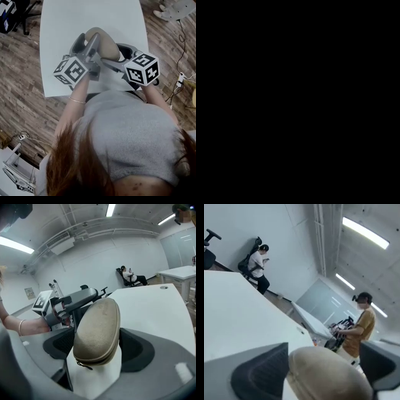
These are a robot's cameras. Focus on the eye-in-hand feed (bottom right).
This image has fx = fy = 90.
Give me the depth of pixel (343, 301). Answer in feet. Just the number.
15.3
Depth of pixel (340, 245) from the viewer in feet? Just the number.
11.2
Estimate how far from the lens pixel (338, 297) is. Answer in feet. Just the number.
15.7
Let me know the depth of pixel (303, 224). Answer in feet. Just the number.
7.7
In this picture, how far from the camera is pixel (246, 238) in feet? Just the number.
5.7
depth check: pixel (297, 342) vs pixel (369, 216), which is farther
pixel (369, 216)
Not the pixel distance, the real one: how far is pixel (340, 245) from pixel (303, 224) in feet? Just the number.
6.3
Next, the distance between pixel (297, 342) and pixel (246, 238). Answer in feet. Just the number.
7.7
